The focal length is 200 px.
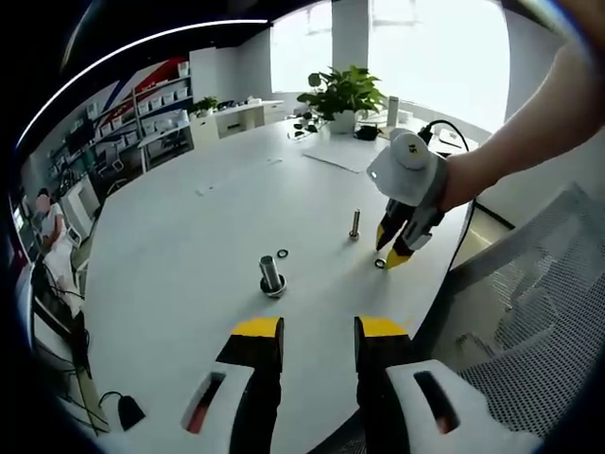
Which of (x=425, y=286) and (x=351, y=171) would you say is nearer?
(x=425, y=286)

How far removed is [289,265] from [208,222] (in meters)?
0.229

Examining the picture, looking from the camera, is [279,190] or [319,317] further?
[279,190]

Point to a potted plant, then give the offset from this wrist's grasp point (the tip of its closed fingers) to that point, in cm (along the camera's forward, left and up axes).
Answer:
(342, 95), offset (61.8, -12.4, 65.2)

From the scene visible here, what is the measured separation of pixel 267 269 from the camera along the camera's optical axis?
9.34 inches

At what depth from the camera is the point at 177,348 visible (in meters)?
0.196

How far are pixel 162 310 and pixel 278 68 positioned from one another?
4869 mm

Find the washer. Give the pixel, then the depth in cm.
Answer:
[380,263], 31.4 cm

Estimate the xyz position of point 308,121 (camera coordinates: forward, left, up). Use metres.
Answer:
(0.818, 0.031, 0.493)

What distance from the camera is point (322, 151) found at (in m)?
0.701

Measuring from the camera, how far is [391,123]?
3.430ft

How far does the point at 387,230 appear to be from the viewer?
0.969 feet

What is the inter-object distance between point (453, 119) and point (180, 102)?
5.829 m

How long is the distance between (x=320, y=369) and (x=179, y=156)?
1.115 meters

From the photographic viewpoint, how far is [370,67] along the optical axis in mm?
2175

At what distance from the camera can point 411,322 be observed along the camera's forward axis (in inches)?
9.20

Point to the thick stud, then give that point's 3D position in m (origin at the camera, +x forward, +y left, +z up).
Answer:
(272, 276), at (0.248, 0.055, -0.060)

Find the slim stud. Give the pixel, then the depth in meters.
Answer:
[354, 224], 0.333 meters

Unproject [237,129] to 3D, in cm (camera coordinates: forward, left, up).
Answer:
(427.3, 193.4, 250.9)

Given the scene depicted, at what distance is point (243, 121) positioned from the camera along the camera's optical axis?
3.282m

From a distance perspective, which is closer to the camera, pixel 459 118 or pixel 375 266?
pixel 375 266
